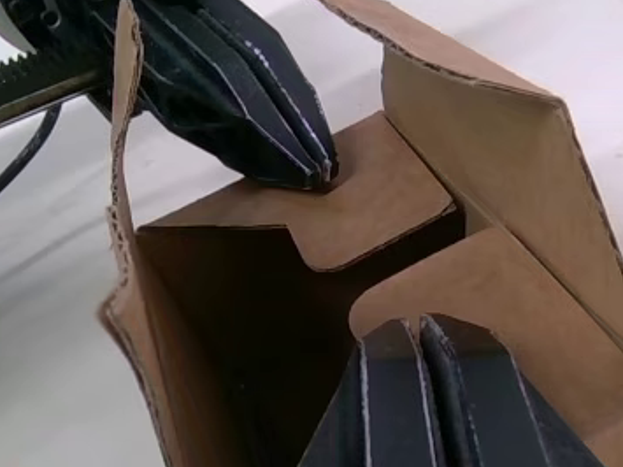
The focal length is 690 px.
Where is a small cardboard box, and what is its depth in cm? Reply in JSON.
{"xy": [464, 213], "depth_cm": 13.4}
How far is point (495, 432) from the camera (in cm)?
6.8
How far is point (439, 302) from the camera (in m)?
0.114
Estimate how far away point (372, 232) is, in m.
0.135
